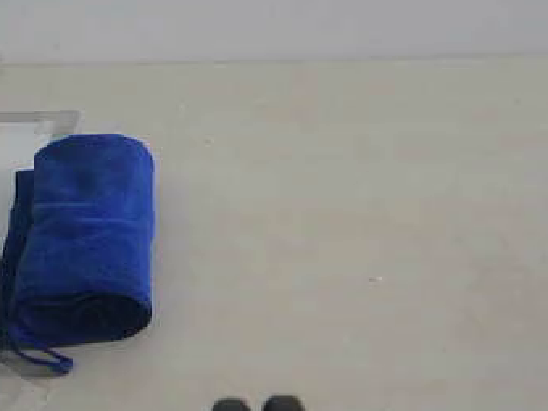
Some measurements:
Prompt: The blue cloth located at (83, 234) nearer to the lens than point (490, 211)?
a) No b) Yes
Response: b) Yes

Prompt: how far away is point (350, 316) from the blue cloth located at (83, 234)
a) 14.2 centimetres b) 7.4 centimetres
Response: a) 14.2 centimetres

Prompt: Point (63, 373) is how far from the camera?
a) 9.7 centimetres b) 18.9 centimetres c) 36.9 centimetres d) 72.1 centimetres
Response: c) 36.9 centimetres

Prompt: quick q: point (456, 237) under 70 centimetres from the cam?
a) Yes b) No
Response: a) Yes

